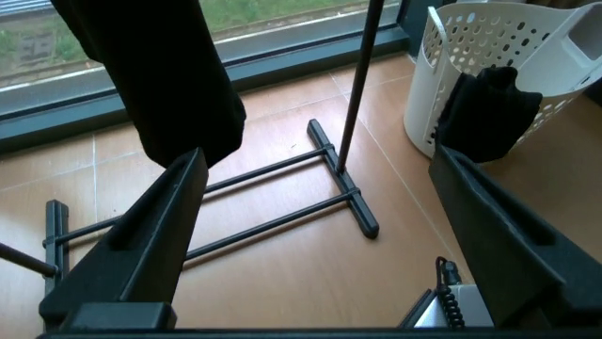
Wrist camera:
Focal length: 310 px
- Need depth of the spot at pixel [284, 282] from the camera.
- 731 millimeters.
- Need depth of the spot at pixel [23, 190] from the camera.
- 850 millimeters.
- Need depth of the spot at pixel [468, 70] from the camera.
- 999 millimeters.
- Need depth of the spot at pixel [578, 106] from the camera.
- 1091 millimeters.
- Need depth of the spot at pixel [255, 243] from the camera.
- 782 millimeters.
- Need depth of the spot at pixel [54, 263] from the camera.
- 716 millimeters.
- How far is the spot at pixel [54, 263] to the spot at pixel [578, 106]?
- 1682 millimeters.
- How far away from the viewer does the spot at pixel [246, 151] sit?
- 947 millimeters.
